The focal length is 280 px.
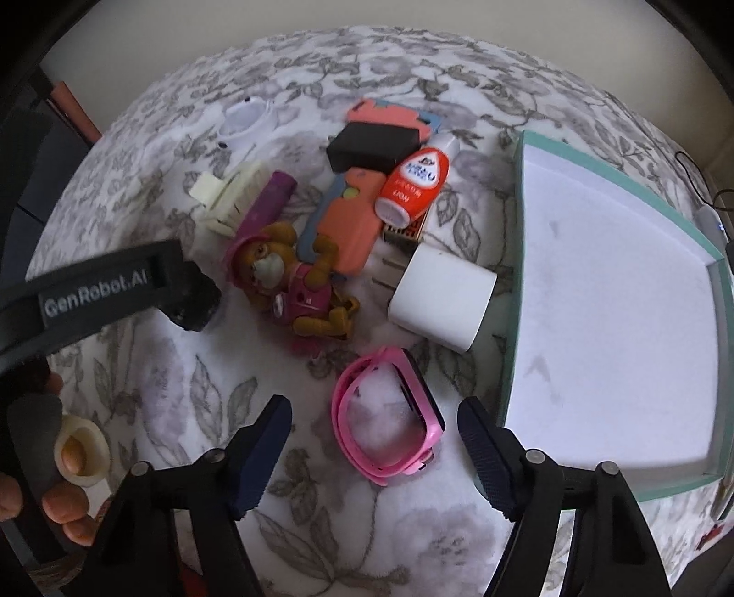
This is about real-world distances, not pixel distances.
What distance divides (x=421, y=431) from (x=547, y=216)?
0.162m

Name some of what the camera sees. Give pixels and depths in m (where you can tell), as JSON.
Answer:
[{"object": "pink toy dog", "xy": [294, 276], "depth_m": 0.137}, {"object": "black adapter", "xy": [371, 147], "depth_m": 0.152}, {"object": "pink watch band", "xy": [387, 416]}, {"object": "teal-rimmed white tray", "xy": [614, 312], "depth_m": 0.138}, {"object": "white charger", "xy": [442, 301], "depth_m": 0.126}, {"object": "red-orange bottle", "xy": [412, 184], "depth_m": 0.133}]

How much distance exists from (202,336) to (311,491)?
0.383ft

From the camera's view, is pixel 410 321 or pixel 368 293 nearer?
pixel 410 321

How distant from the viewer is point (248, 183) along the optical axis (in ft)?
0.506

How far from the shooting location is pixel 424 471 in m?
0.132

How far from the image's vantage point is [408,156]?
0.153 m

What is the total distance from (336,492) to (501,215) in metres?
0.195

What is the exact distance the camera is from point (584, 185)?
0.162 meters

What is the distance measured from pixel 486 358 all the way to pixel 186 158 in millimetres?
329

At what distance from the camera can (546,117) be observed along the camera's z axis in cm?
18.6

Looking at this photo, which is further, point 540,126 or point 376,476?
point 540,126

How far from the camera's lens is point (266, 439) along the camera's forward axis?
84mm

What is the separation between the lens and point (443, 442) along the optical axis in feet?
0.443

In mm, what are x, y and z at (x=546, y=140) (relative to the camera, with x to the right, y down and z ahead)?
(127, -134, 145)

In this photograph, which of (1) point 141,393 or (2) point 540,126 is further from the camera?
(2) point 540,126

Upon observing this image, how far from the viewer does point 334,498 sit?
131mm

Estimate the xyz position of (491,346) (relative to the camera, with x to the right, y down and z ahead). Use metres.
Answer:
(0.065, 0.012, 0.145)
